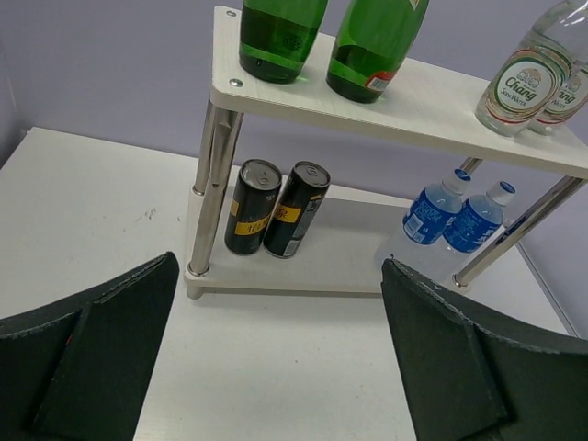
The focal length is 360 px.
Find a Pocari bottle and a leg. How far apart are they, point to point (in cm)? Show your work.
Pocari bottle: pixel (432, 213), depth ≈ 50.2 cm
Leg: pixel (568, 186), depth ≈ 47.3 cm
Gap in the image plane ≈ 17.5 cm
Depth gap = 50.2 - 47.3 = 2.9 cm
Straight-line distance = sqrt(gap in the image plane^2 + depth gap^2) = sqrt(17.5^2 + 2.9^2) = 17.7 cm
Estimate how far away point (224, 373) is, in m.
0.487
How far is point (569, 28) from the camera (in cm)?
34.0
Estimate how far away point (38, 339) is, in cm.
6.9
